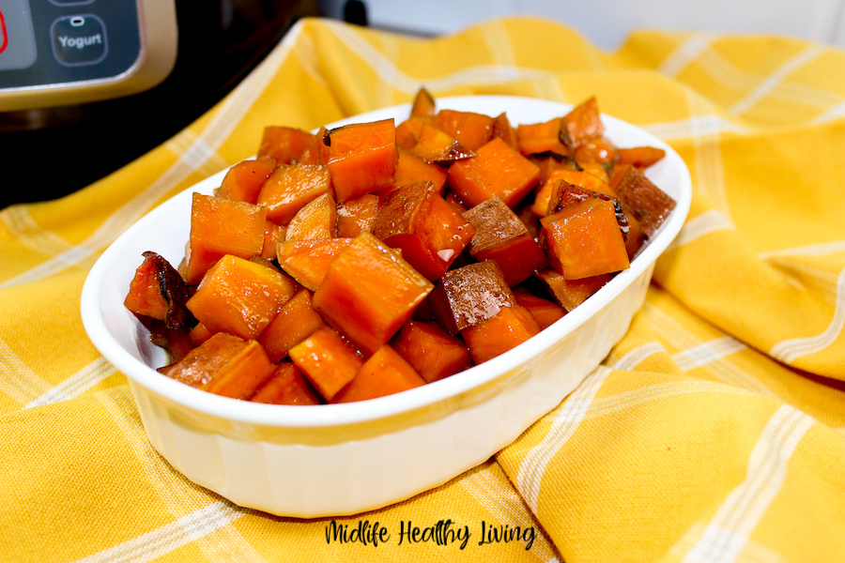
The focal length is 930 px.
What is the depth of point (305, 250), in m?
0.307
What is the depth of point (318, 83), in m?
0.491
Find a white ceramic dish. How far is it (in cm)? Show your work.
Location: (363, 429)
Edges: (147, 424), (640, 302)
Apparent size = √((640 − 147)² + (424 − 302)²) = 508 px
True size ≈ 15.4 cm
Distance = focal length × true size ÷ apparent size = 930 × 15.4 ÷ 508 = 28.2 cm
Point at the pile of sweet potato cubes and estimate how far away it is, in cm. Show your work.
Location: (395, 251)
Edges: (144, 322), (662, 157)
Apparent size = √((662 − 144)² + (322 − 157)²) = 544 px
True size ≈ 18.6 cm
Distance = focal length × true size ÷ apparent size = 930 × 18.6 ÷ 544 = 31.8 cm
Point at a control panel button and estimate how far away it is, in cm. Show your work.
Location: (79, 39)
Edges: (51, 37), (107, 43)
Apparent size = √((107 − 51)² + (43 − 37)²) = 56 px
True size ≈ 2.2 cm
Distance = focal length × true size ÷ apparent size = 930 × 2.2 ÷ 56 = 36.5 cm
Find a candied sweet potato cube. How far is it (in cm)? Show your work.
Location: (369, 292)
Edges: (345, 336), (392, 250)
Apparent size = √((392 − 345)² + (336 − 250)²) = 98 px
True size ≈ 3.0 cm
Distance = focal length × true size ÷ apparent size = 930 × 3.0 ÷ 98 = 28.5 cm
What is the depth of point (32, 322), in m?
0.350
